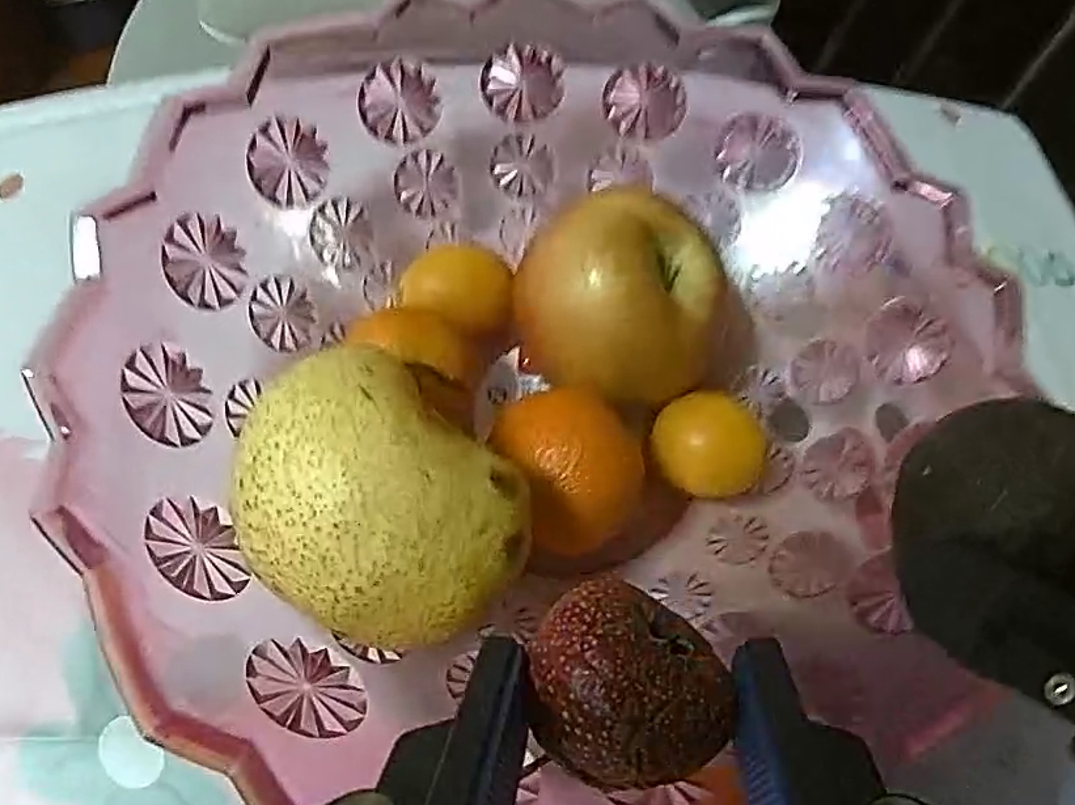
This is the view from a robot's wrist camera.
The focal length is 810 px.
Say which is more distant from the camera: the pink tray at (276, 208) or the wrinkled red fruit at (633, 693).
pink tray
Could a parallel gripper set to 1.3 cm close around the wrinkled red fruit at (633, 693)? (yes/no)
no
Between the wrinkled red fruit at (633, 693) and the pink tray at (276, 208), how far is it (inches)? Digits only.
7.3
